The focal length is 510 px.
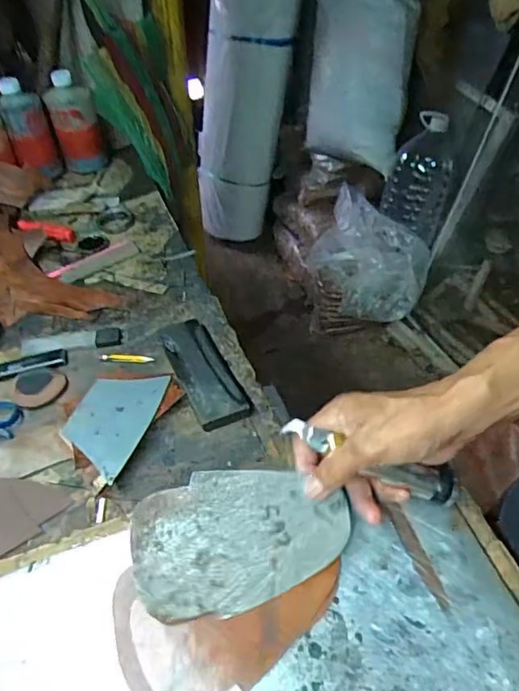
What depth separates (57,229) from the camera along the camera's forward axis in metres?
0.773

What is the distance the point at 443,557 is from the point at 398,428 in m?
0.121

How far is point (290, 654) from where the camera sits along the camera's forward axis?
1.169 ft

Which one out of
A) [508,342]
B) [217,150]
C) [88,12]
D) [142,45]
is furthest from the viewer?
[217,150]

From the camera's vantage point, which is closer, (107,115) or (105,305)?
(105,305)

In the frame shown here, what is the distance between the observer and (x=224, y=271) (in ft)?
6.346

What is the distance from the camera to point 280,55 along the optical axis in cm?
175.1

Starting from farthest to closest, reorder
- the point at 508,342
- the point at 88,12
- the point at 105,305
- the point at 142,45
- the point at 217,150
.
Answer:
1. the point at 217,150
2. the point at 142,45
3. the point at 88,12
4. the point at 105,305
5. the point at 508,342

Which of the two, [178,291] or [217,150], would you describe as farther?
[217,150]

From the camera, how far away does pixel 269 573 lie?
37.6 cm

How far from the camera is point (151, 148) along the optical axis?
2.744 ft

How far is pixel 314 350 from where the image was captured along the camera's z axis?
1727 millimetres

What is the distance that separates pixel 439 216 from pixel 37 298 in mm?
1304

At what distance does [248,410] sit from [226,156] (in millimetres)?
1580

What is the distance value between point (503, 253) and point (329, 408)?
4.865 feet

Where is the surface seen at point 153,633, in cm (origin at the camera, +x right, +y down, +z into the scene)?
(-7.6, 20.7, 36.6)

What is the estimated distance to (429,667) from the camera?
13.55 inches

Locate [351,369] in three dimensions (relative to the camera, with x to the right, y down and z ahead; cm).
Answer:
(30.4, 7.9, 169.2)

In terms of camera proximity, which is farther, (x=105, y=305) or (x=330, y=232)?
(x=330, y=232)

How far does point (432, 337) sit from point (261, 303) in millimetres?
631

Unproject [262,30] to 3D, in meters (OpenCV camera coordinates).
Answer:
(0.009, -1.004, 1.658)

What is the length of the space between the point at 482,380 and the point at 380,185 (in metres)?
1.552

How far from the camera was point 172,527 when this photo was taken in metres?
0.375
